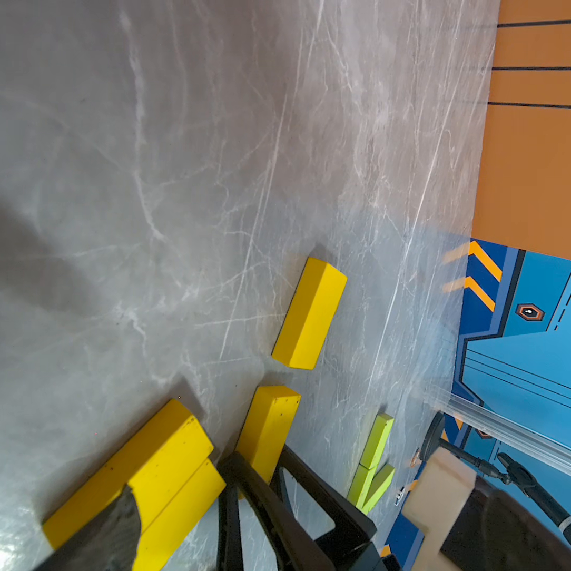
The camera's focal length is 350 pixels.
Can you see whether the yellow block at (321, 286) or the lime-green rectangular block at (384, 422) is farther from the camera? lime-green rectangular block
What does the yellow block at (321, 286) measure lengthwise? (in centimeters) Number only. 5.9
